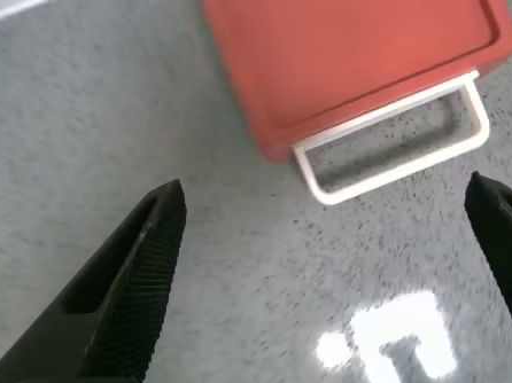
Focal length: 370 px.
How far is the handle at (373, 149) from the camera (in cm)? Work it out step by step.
Physical size ≈ 14.6 cm
Edge pixels: (304, 177), (482, 106)
Size in pixels = √((482 − 304)² + (177 − 106)²) = 192 px
Distance = focal length × physical size / size in pixels = 370 × 14.6 / 192 = 28.1 cm
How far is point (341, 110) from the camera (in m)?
0.250
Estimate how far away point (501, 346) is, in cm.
32.4
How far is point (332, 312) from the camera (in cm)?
32.9
